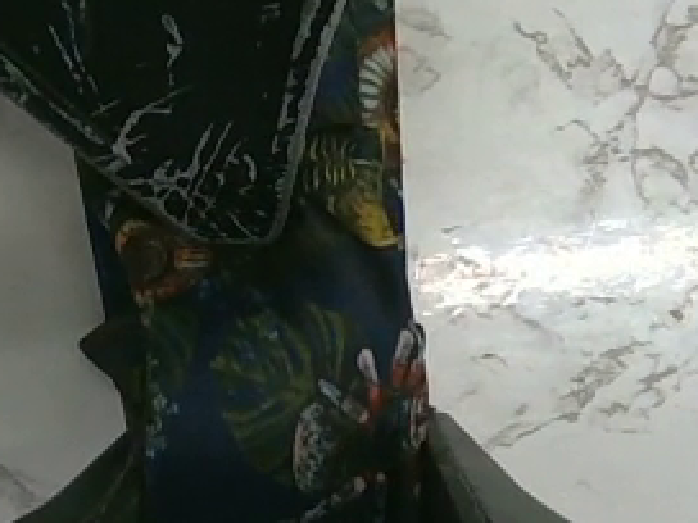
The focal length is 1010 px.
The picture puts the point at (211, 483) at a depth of 11.7 cm.
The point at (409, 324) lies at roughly 13.0 cm from the camera.
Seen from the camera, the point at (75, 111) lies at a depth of 10.6 cm.
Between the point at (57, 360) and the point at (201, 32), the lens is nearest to the point at (201, 32).
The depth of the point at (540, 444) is 16.1 cm.
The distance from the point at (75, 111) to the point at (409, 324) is 5.0 cm.
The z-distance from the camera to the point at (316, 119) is 13.8 cm.
